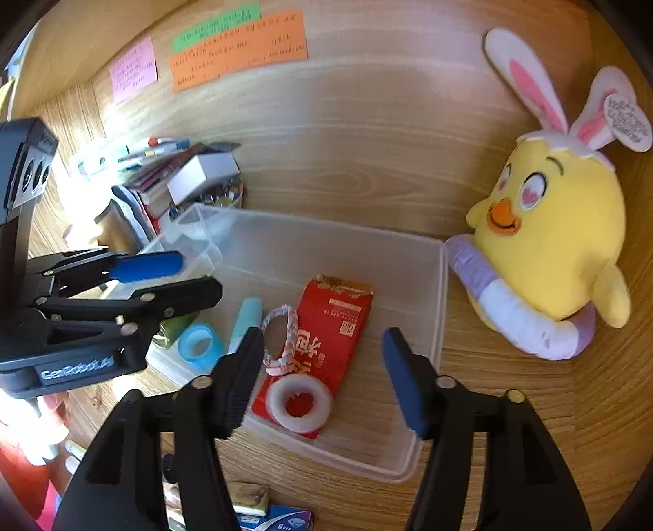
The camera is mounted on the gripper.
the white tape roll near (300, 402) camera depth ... 16.0 cm
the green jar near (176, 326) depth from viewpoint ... 19.0 cm
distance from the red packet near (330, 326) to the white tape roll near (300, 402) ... 6.2 cm
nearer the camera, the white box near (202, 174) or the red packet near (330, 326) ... The red packet
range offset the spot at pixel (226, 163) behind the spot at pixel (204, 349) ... 9.7 cm
